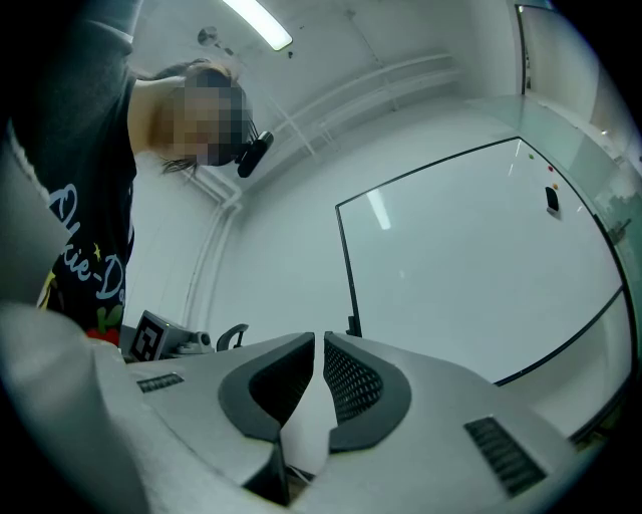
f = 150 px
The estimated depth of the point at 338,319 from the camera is 86 cm.
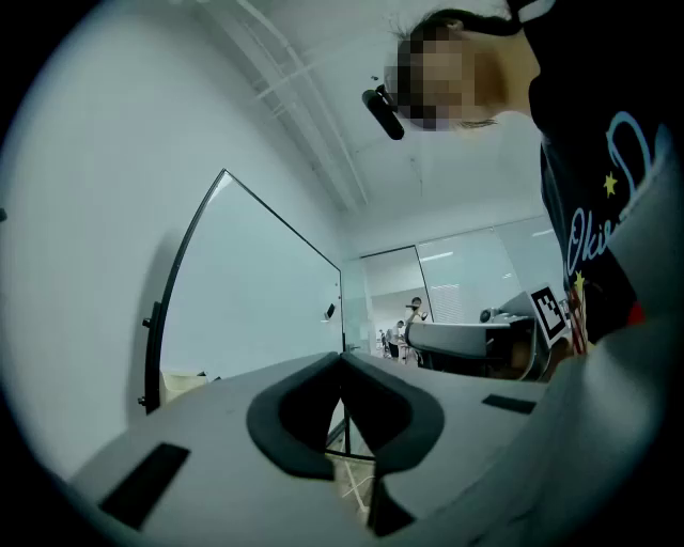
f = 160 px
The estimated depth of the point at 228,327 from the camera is 45 cm.
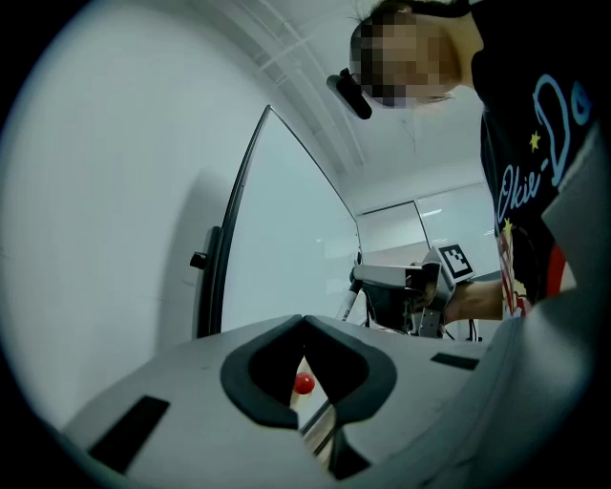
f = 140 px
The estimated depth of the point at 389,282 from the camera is 18 cm.
